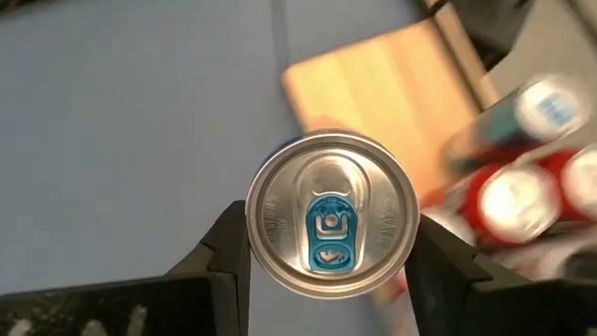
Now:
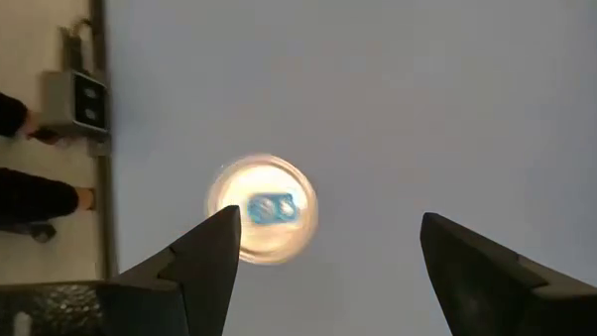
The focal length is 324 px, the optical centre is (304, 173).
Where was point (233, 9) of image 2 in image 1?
[18, 251]
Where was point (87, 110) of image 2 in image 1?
out of view
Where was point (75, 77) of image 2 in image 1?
out of view
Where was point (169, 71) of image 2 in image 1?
out of view
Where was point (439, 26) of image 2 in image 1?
[183, 224]
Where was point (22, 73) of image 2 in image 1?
out of view
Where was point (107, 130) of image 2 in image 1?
out of view
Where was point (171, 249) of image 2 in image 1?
on the gripper
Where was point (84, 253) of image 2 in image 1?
out of view
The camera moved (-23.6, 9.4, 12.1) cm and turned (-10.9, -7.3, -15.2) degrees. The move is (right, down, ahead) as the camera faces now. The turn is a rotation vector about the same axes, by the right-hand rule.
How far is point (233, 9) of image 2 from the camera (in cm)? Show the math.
Match in image 1: (18, 251)
Lens distortion: small
With the camera's turn undone = (18, 251) rotated by (10.9, 7.3, 15.2) degrees = (84, 120)
Disparity in x = 84 - 233 = -149 px
Pixels from centre = 84 - 304 = -220 px
Depth = (focal length × move right - pixels from centre × move ahead) / disparity = (324 × (-23.6) - (-220) × 12.1) / (-149) = (-7646.4 - (-2662)) / (-149) = -4984.4 / (-149) = 33.5 cm
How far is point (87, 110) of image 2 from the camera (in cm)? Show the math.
Match in image 1: out of view, so can't triangulate
Estimated depth ≈ 27.1 cm
